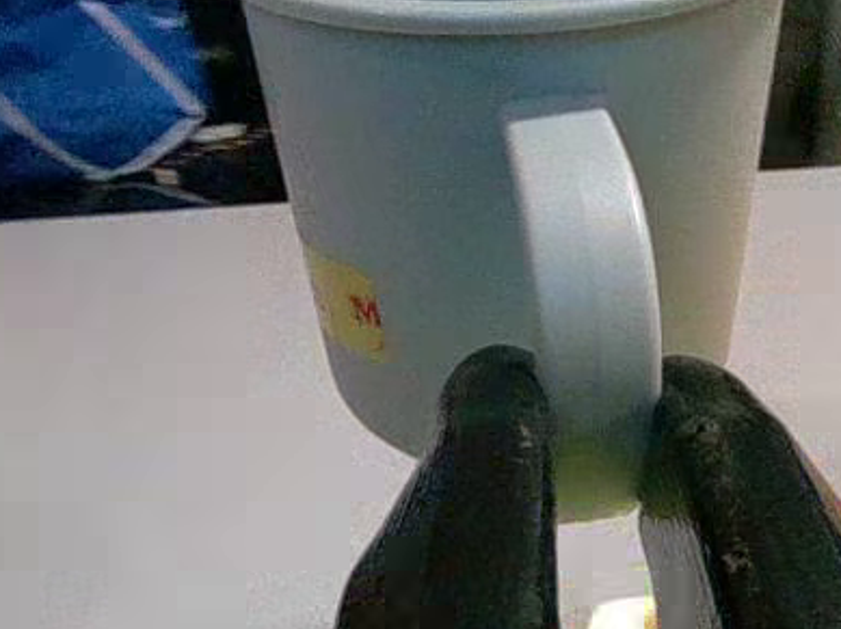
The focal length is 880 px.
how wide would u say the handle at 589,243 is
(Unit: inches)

0.5 inches

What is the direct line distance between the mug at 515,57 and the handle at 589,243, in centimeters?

2.6 centimeters

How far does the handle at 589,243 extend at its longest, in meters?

0.045 meters

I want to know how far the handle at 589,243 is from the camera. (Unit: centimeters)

8.7 centimeters

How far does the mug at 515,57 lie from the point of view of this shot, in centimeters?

9.9 centimeters

